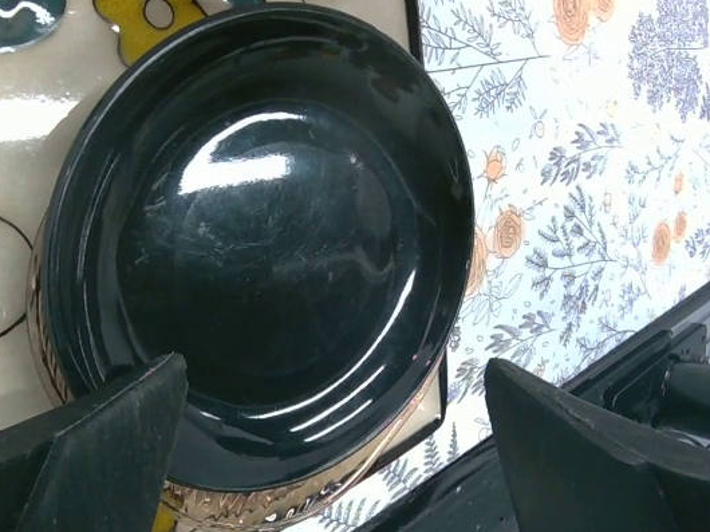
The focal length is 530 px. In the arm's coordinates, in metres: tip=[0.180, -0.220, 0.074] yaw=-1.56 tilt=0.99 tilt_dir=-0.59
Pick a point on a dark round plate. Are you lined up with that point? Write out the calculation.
Dark round plate: at (259, 217)
Spot straight below the gripper: (266, 350)
Offset right in the picture ≈ -0.003 m
Offset up in the picture ≈ 0.044 m
Picture right, in the arm's axes = (cos(yaw), sin(yaw)) = (cos(-1.56), sin(-1.56)) = (0.011, -1.000)
Picture up, in the arm's axes = (-sin(yaw), cos(yaw)) = (1.000, 0.011)
Move = offset right * picture right + offset up * picture up = -0.003 * (0.011, -1.000) + 0.044 * (1.000, 0.011) = (0.044, 0.003) m
Goal = tip + move = (0.180, -0.220) + (0.044, 0.003) = (0.224, -0.217) m
Length of the move = sqrt(0.044^2 + 0.003^2) = 0.044 m
Lined up (within 0.02 m)? 0.044 >= 0.02, so no
